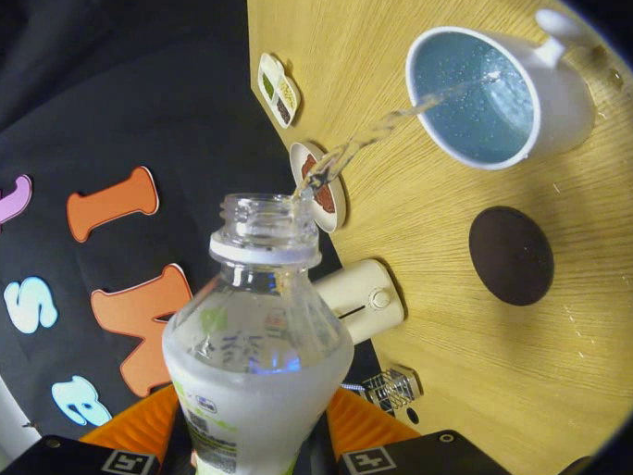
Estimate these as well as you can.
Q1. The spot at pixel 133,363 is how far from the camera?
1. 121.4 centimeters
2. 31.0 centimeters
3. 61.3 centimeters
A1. 3

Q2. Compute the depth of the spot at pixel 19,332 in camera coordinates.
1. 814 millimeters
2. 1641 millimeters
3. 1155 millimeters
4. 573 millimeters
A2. 4

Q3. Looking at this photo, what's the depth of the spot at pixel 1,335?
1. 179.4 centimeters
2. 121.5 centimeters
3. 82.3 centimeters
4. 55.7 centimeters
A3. 4

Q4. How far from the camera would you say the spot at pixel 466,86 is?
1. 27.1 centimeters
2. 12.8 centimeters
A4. 2

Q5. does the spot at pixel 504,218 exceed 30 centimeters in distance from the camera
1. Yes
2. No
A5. 2

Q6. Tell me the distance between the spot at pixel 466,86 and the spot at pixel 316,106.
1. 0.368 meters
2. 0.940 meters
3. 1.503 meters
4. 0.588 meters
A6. 1

